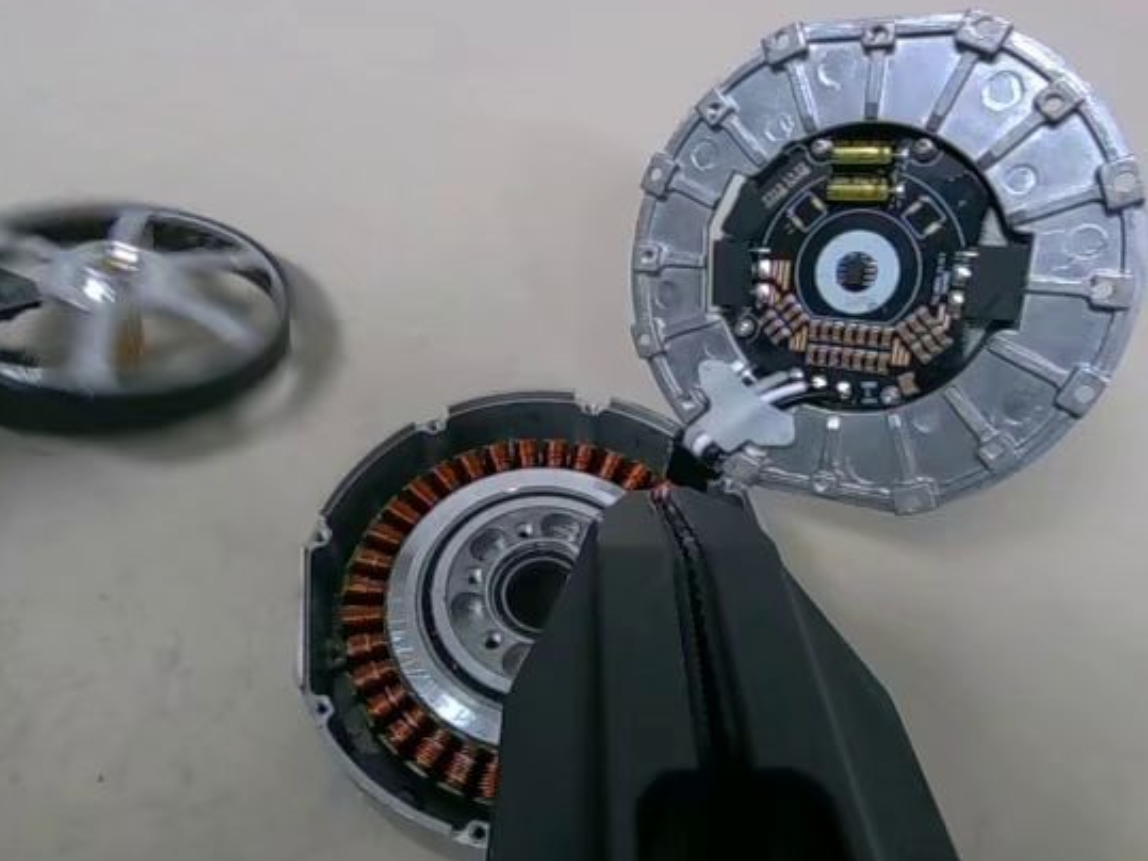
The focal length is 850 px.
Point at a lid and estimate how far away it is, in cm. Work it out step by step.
Position in the image: (891, 252)
Edge pixels: (633, 262), (1144, 262)
Size in the image = 1144 − 633 = 511 px
True size ≈ 8.9 cm
Depth = focal length × true size / size in the image = 850 × 8.9 / 511 = 14.8 cm
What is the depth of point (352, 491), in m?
0.169
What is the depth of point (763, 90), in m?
0.161
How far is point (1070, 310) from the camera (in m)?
0.141
